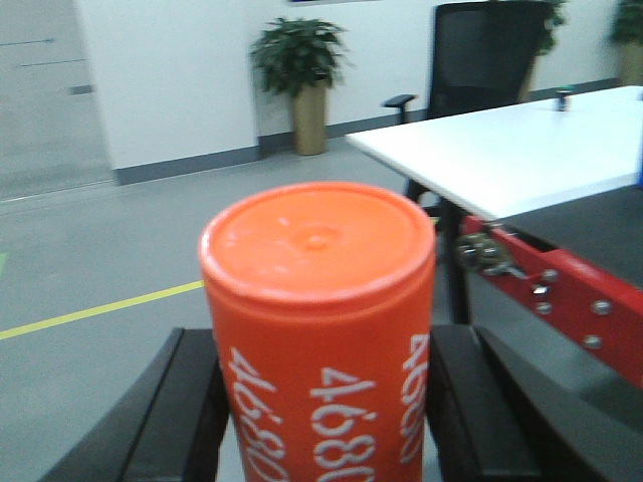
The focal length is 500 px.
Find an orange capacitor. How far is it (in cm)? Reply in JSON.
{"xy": [319, 302], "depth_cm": 7.5}
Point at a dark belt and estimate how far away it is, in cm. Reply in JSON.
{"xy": [593, 226], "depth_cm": 78.7}
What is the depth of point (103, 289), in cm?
230.0
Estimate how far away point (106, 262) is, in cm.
253.9
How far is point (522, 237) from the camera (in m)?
0.775
